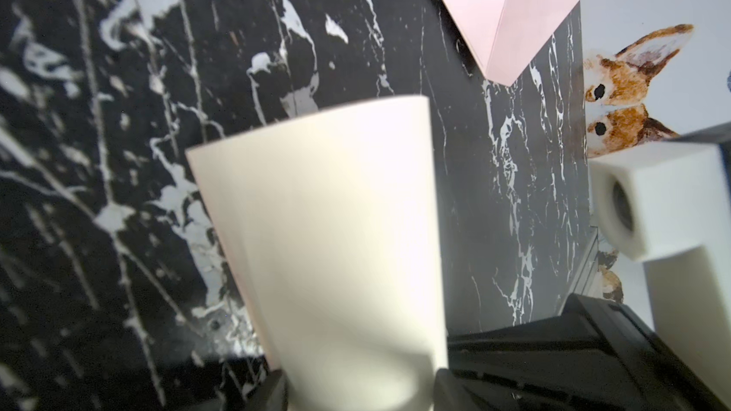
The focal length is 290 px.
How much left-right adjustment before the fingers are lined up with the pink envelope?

right 9.8 cm

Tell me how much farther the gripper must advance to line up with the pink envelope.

17.3 cm

